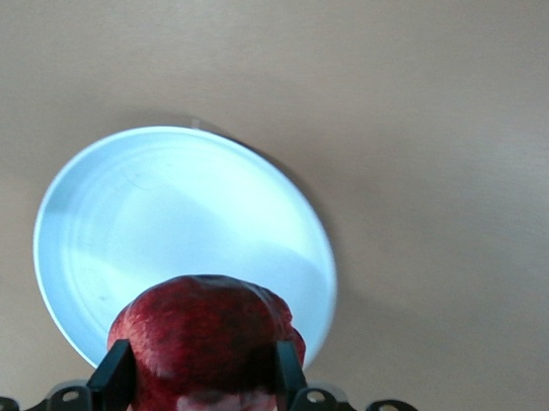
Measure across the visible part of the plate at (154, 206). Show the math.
Physical size ≈ 18.8 cm
Opposite edges: (33, 246), (329, 245)
Size in the image = √((329 − 33)² + (246 − 245)²) = 296 px
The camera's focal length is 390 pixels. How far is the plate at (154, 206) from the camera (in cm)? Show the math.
Depth = focal length × physical size ÷ size in the image = 390 × 18.8 ÷ 296 = 24.8 cm
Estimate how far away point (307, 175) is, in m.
0.234
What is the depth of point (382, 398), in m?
0.277
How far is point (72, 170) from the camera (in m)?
0.239
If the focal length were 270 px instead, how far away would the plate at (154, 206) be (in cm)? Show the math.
Depth = focal length × physical size ÷ size in the image = 270 × 18.8 ÷ 296 = 17.1 cm
